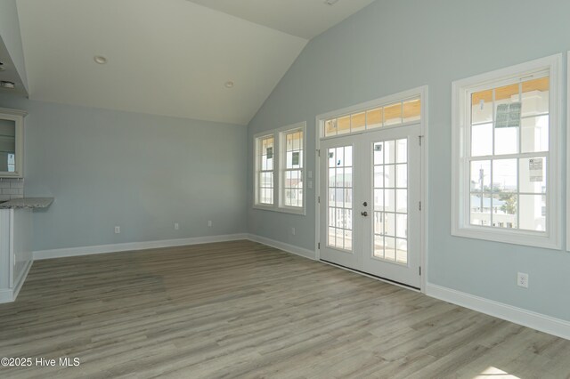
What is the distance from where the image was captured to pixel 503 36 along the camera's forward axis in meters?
3.10

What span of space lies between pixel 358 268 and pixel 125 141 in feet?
16.2

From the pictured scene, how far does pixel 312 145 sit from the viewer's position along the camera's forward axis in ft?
18.4

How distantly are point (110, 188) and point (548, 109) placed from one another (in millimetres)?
6594

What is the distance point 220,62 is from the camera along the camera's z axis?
570 cm

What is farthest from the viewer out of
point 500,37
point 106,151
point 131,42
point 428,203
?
point 106,151

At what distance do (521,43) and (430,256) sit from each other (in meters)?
2.35

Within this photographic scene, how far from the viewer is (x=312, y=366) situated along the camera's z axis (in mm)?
2240

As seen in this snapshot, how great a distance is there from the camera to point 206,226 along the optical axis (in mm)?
7121

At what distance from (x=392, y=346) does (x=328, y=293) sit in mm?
1327

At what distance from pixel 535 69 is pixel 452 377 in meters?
2.75

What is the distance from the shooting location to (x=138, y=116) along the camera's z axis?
630cm

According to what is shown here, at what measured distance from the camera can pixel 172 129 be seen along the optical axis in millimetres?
6676

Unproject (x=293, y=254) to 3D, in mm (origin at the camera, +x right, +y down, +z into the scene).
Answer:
(160, 1219, 5973)

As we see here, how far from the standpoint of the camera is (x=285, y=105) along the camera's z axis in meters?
6.31

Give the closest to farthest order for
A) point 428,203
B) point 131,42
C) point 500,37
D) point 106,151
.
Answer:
1. point 500,37
2. point 428,203
3. point 131,42
4. point 106,151

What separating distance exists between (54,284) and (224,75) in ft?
14.2

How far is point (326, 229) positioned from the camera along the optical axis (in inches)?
209

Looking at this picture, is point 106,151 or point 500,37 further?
point 106,151

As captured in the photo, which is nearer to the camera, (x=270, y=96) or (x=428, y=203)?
(x=428, y=203)

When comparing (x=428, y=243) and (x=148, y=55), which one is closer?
(x=428, y=243)

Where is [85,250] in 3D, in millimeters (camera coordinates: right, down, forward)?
(-3685, 1124, 5832)

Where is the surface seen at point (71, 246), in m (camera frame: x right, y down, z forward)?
(-3.85, 1.04, 5.72)
